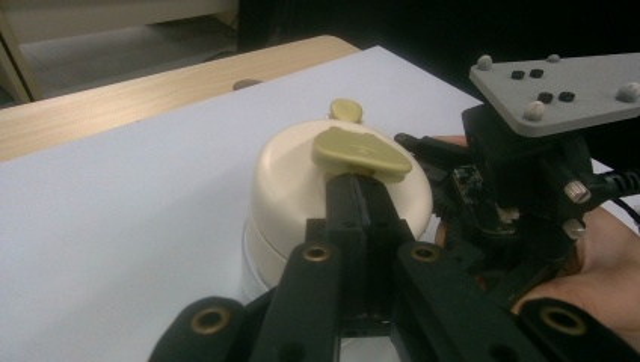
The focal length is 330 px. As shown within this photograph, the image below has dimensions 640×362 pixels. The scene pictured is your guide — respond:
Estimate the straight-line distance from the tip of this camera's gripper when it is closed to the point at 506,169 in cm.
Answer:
5.9

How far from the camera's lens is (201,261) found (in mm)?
220

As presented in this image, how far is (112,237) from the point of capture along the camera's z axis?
0.716 ft

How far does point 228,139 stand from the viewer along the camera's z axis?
0.310 metres

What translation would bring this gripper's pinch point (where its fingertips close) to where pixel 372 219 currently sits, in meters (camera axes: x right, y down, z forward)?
(0.003, 0.002, -0.032)

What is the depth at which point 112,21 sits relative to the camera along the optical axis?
1.282 meters

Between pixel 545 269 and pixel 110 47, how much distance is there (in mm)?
1950

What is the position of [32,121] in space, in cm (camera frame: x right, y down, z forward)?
(-27.1, -5.6, 30.6)

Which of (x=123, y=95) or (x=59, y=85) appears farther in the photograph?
(x=59, y=85)

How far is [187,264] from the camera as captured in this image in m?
0.217

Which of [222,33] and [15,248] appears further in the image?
[222,33]

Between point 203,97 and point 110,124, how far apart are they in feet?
0.337

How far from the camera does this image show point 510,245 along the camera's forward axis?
5.33 inches

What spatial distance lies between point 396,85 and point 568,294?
40.0 cm

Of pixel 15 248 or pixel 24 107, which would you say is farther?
pixel 24 107

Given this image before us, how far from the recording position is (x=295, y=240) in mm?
99

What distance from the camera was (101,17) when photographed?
124.4 centimetres

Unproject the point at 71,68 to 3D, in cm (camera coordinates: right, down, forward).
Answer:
(-107.7, -48.9, 140.8)

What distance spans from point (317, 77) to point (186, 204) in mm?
257

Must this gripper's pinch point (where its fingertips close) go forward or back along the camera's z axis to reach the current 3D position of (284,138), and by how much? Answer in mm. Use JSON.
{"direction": "forward", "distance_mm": 27}

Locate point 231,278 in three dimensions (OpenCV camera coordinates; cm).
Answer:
(-5.9, 6.4, 21.6)

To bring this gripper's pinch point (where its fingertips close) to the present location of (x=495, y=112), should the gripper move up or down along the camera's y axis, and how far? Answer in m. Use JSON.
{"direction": "up", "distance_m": 0.036}

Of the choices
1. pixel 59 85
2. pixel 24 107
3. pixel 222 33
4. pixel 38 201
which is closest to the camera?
pixel 38 201

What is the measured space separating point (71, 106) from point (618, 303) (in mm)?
431

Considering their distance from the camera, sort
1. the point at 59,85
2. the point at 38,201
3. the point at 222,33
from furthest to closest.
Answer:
1. the point at 222,33
2. the point at 59,85
3. the point at 38,201

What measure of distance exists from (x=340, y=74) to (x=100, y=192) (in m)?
0.322

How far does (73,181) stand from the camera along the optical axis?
0.242 meters
